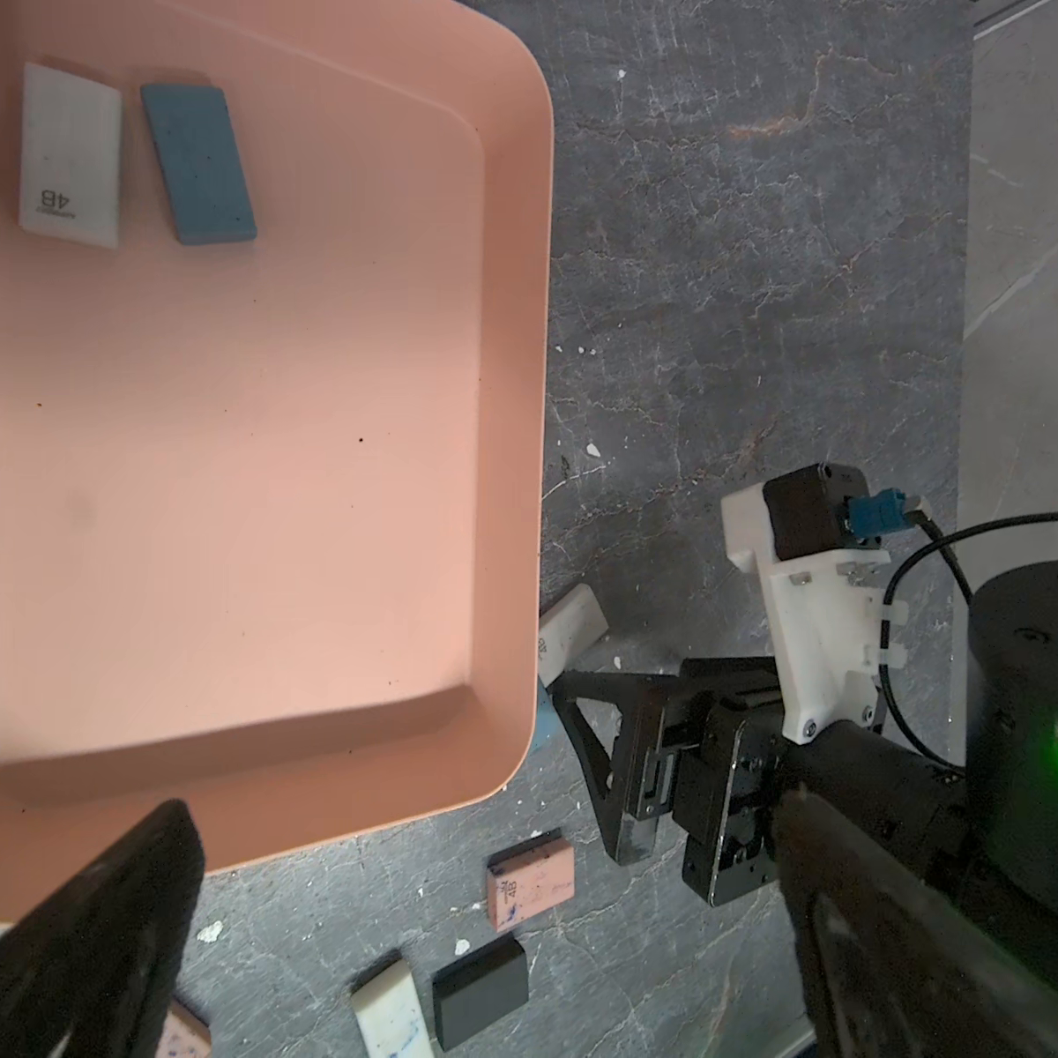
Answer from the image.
Any idea how wide the blue eraser located at (198,164) is?
=> Best guess: 2.5 cm.
Estimate how far from the lens the white eraser located at (69,157) is.
=> It's 17.9 cm away.
